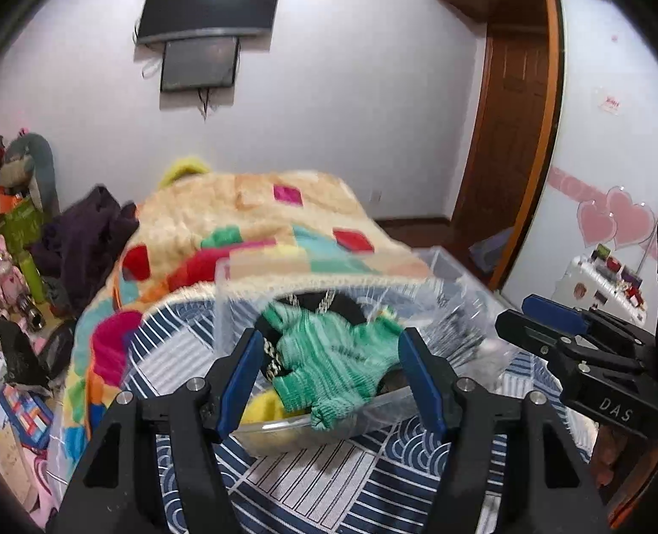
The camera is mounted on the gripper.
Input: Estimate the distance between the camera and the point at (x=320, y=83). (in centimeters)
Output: Roughly 125.4 centimeters.
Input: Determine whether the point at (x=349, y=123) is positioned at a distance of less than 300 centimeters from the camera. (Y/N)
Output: Y.
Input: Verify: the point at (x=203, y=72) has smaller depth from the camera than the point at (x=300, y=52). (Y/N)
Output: Y.
